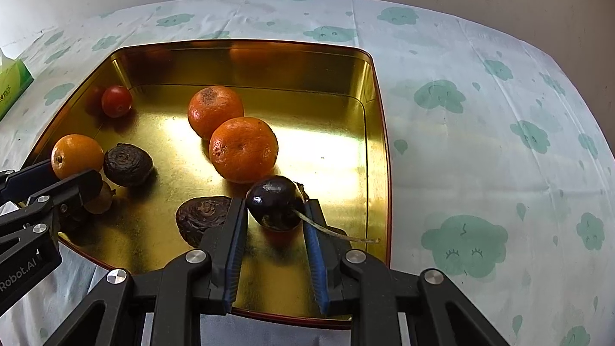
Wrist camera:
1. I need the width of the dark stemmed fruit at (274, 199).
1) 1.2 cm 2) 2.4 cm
2) 2.4 cm
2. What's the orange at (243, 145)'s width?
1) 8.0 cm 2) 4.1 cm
2) 4.1 cm
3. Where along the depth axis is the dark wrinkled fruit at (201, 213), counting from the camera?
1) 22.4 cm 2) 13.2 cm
2) 13.2 cm
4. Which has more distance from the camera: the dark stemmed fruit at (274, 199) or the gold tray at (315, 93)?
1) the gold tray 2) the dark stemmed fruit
1) the gold tray
